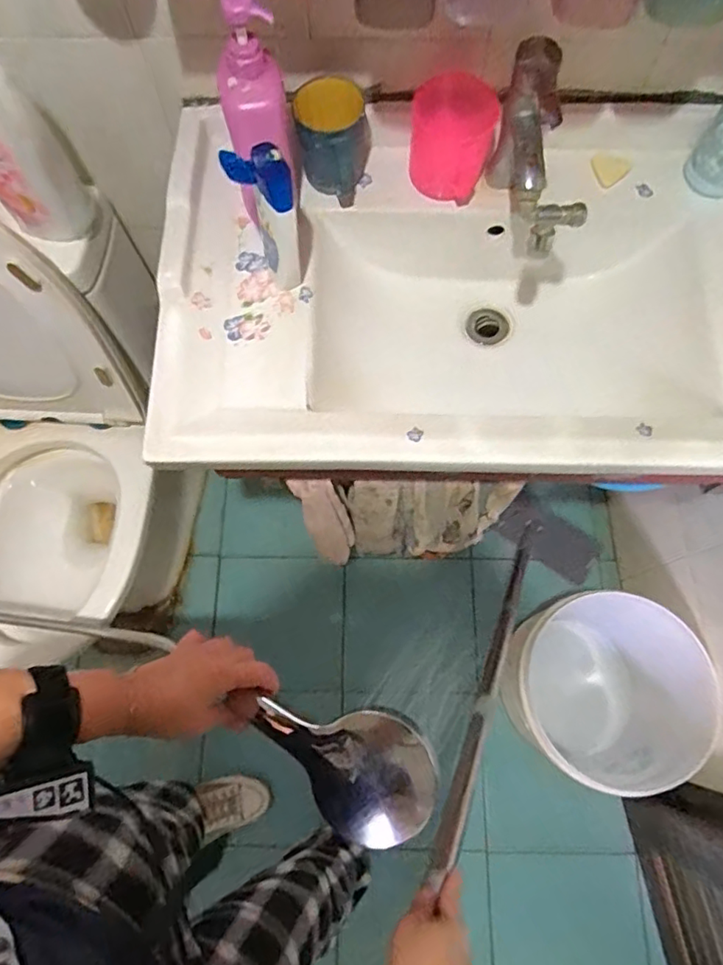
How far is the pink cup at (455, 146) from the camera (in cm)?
68.7
